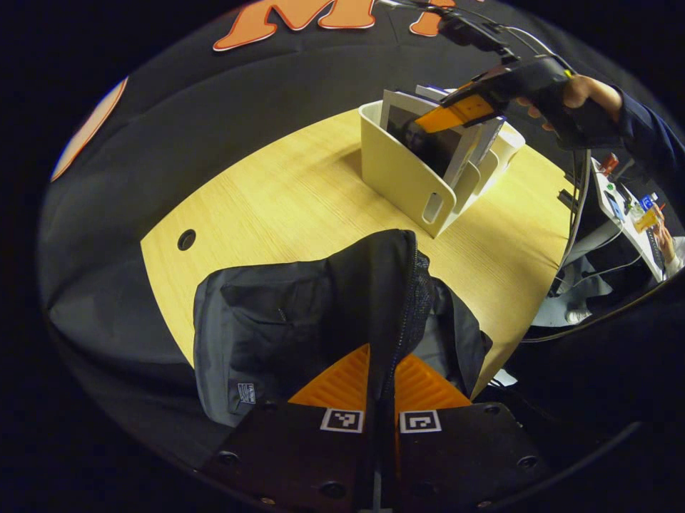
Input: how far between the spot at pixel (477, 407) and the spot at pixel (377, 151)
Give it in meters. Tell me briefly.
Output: I'd say 0.380 m.
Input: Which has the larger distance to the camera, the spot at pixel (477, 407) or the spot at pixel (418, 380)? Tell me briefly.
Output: The spot at pixel (418, 380), I'd say.
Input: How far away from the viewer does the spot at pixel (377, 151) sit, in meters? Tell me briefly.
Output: Looks like 0.333 m.
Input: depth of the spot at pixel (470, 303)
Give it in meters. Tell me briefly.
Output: Looks like 0.329 m.
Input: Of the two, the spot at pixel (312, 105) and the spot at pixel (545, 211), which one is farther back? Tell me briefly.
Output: That's the spot at pixel (312, 105).
